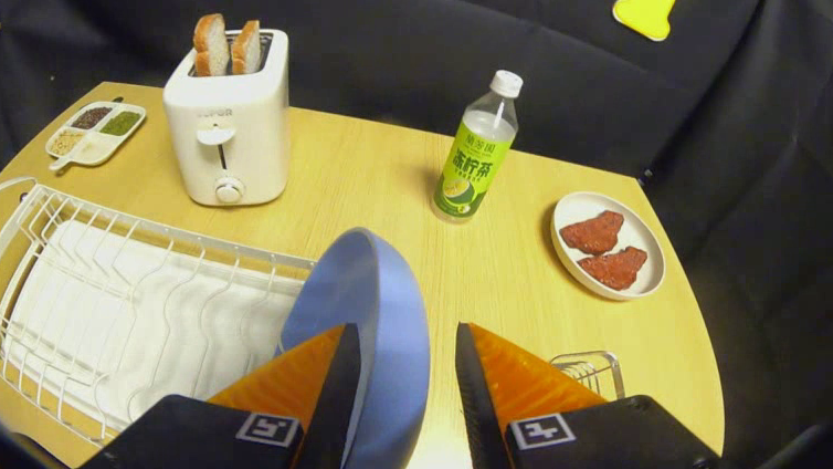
1. gripper aperture needed for the green bottle at (485,136)?
That'd be about 5.4 cm.
2. Next: the green bottle at (485,136) or the white dish at (579,208), which is closer to the camera?
That's the green bottle.
3. How far apart are the white dish at (579,208) and the green bottle at (485,136) in real space, point to point?
Roughly 23.9 cm in a straight line.
